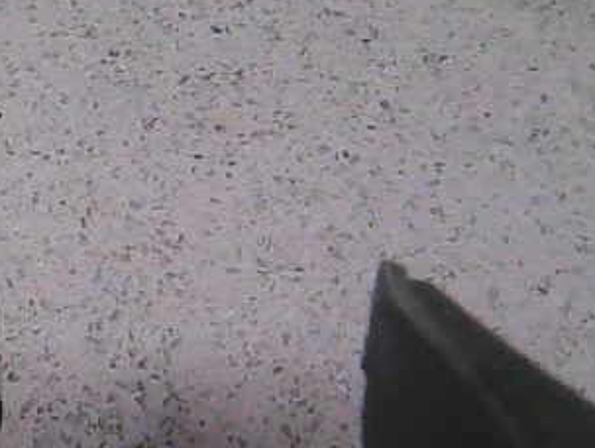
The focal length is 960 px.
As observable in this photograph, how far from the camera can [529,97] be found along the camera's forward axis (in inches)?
11.26

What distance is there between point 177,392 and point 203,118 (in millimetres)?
76

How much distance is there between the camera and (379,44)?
0.934 ft

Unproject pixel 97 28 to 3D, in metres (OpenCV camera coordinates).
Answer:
(-0.057, -0.056, 0.269)

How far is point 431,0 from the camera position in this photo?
295mm

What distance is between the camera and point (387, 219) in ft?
0.853

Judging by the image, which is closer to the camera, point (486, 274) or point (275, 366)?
point (275, 366)

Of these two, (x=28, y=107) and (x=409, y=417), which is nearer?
(x=409, y=417)

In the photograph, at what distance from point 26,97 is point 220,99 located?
0.054 m

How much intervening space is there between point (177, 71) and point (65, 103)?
0.109 feet

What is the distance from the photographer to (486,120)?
0.280 metres

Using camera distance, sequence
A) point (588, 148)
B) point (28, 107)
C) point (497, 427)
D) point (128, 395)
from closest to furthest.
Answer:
point (497, 427) → point (128, 395) → point (28, 107) → point (588, 148)

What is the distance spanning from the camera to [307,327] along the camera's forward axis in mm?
243

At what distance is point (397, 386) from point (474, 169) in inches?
6.64

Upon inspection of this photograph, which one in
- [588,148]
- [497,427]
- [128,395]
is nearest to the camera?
[497,427]

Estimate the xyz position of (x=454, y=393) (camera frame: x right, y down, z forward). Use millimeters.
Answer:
(15, 16, 97)

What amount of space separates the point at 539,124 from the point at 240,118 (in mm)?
85

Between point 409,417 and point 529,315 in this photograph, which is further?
point 529,315

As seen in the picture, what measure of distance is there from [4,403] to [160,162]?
0.074 meters

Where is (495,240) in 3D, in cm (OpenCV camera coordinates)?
(5.1, 0.4, 26.4)

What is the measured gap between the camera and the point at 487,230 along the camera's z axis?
0.265 m

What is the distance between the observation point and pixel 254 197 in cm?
25.5

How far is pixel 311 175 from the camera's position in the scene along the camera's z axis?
0.261 m
